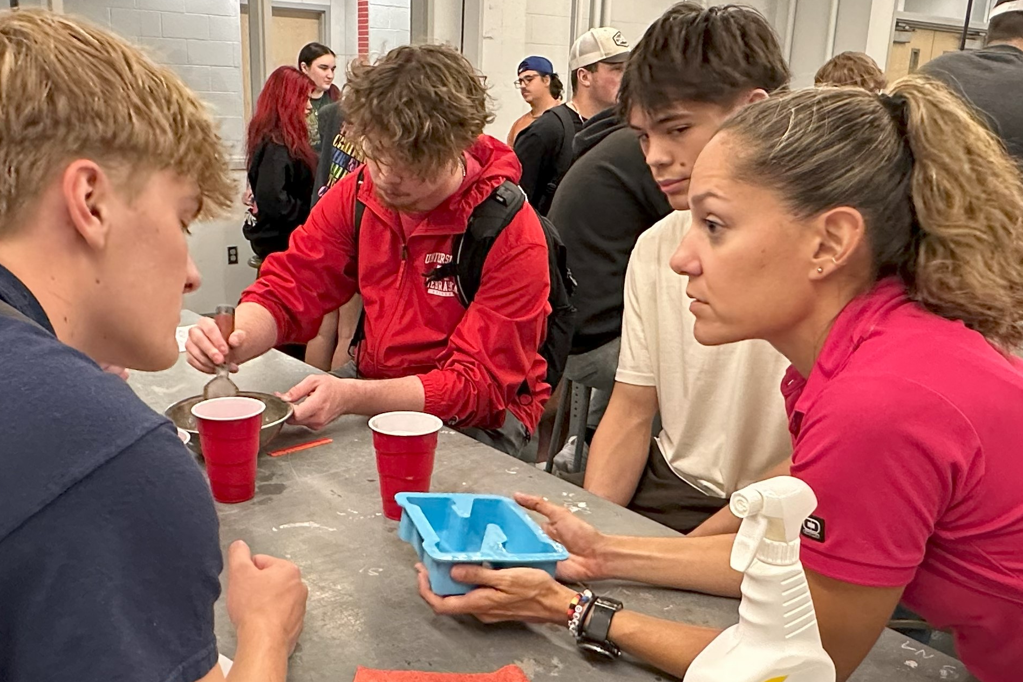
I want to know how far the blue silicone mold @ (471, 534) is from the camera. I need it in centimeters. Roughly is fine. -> 107cm
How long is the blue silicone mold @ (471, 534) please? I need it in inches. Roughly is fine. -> 6in
